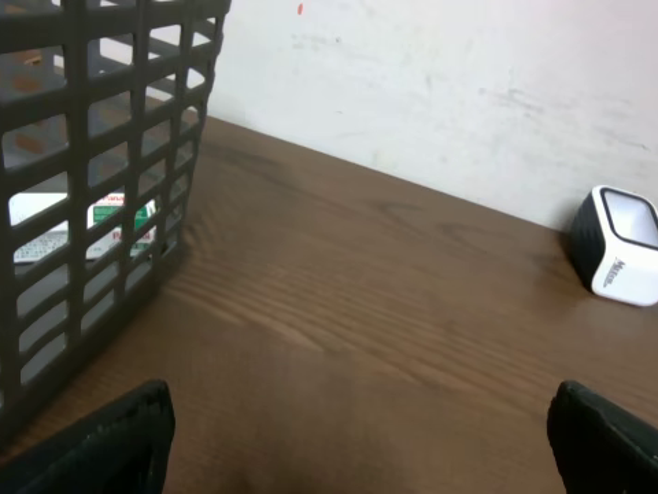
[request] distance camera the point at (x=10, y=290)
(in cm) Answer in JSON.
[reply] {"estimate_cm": 16.9}
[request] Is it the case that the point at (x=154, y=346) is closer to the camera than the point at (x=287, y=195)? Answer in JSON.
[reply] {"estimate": true}
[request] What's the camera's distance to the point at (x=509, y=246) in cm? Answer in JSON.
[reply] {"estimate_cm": 52.0}
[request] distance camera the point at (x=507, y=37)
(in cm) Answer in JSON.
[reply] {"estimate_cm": 49.3}
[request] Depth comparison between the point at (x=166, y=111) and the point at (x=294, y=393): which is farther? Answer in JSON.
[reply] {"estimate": "point at (x=294, y=393)"}
